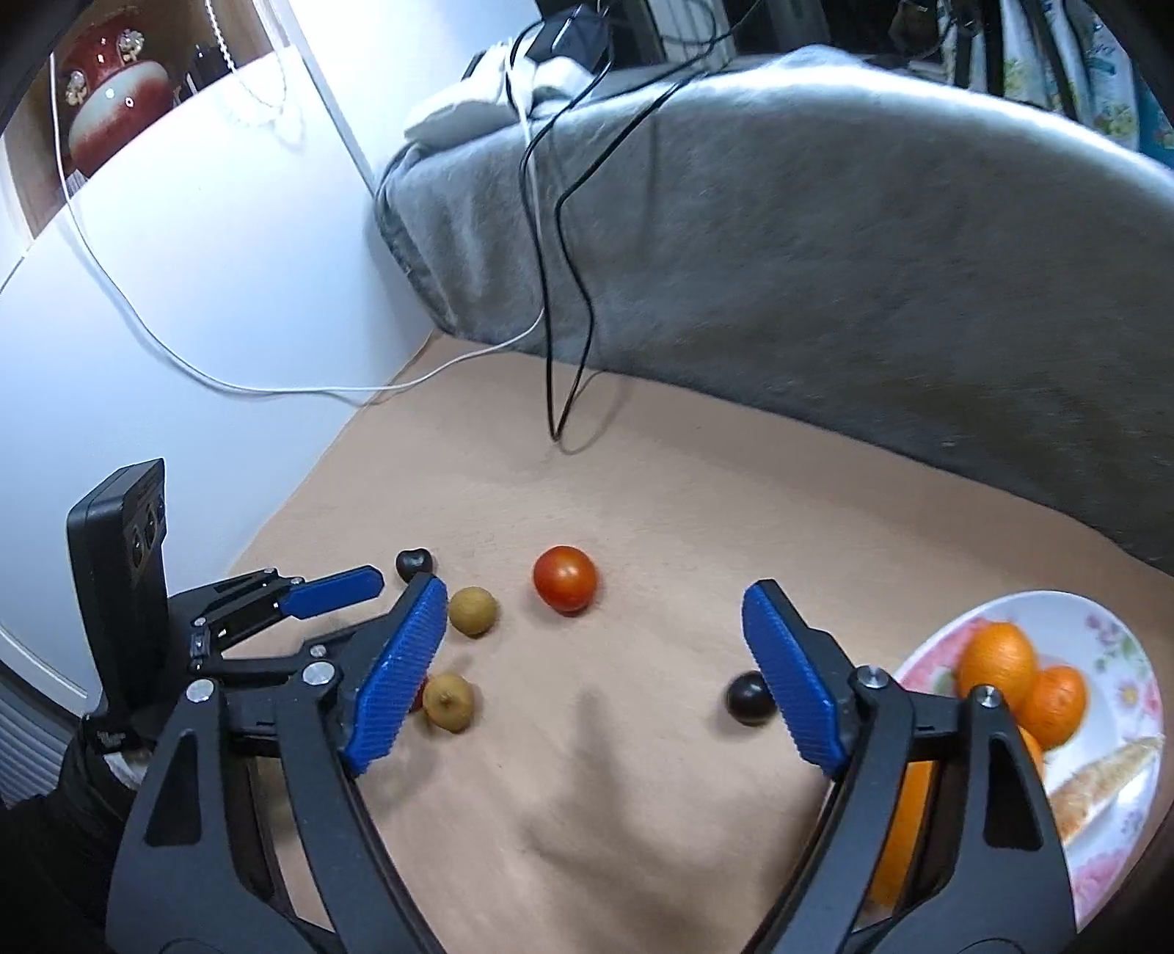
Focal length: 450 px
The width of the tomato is 3.4 cm.
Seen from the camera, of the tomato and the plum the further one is the tomato.
